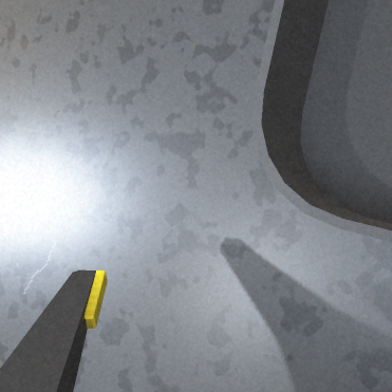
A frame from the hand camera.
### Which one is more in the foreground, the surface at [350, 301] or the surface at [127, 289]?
surface at [350, 301]

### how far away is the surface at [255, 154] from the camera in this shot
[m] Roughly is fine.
0.15

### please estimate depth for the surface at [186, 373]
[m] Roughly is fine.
0.16

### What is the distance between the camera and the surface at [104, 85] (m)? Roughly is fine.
0.18

